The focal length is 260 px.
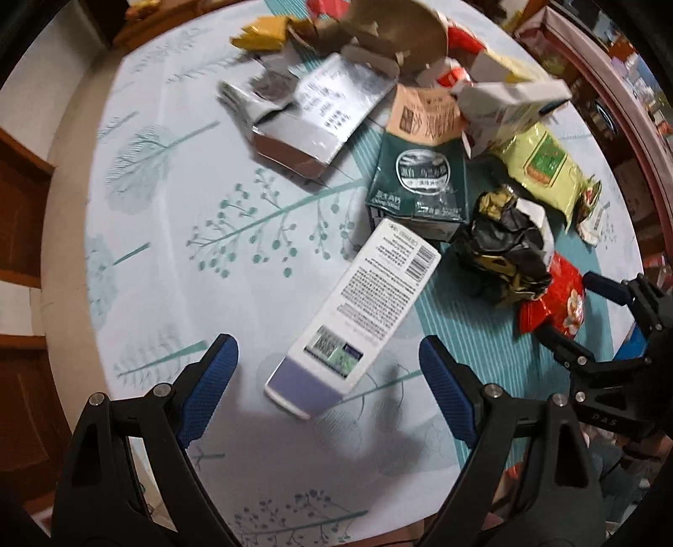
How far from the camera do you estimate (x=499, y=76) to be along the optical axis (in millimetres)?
152

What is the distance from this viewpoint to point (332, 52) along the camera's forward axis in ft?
0.598

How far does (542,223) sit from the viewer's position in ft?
0.387

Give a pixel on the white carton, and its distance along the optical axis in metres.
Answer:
[353, 319], 0.113 metres

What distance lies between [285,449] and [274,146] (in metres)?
0.190

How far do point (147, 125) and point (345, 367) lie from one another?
0.851 ft

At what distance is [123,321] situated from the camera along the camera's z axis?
0.461 ft

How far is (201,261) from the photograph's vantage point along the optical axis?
0.490 ft

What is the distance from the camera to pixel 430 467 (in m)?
0.125

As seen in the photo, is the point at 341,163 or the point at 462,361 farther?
the point at 341,163

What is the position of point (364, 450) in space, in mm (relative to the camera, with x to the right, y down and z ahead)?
(21, 114, 129)

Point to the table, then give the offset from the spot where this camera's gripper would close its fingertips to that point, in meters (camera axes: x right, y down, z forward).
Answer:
(168, 252), offset (-0.108, -0.043, 0.020)

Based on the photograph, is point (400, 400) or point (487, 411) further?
point (400, 400)

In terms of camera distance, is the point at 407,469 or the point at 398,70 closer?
the point at 407,469

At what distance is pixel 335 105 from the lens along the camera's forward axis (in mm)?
150

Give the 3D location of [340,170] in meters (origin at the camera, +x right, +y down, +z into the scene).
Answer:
(0.007, -0.062, 0.162)

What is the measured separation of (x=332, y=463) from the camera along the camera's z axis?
12.7 cm

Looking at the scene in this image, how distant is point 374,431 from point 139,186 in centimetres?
24.5

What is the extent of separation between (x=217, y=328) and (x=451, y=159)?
165 mm
